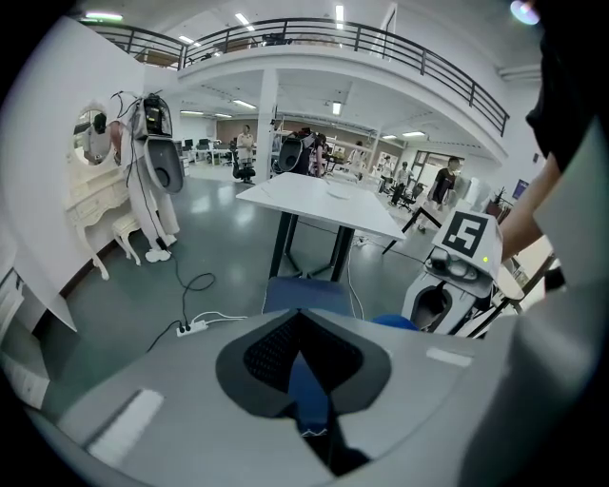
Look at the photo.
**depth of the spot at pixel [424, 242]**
216.8 cm, roughly.

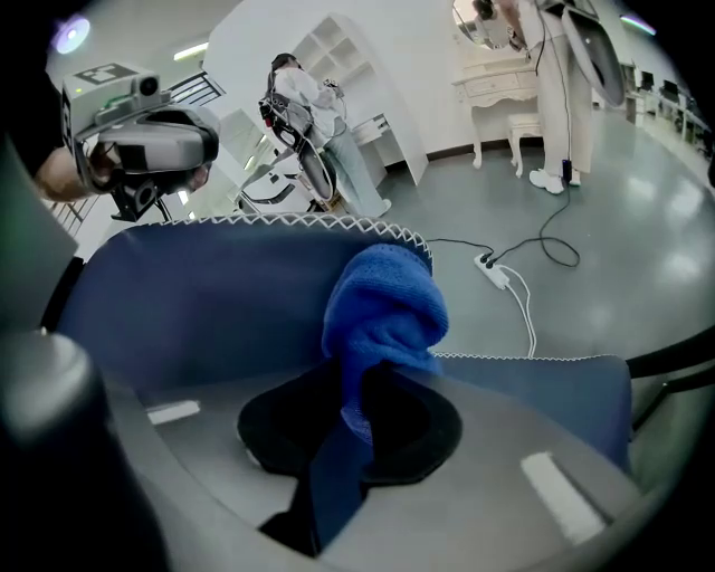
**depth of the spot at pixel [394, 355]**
9.3 cm, roughly.

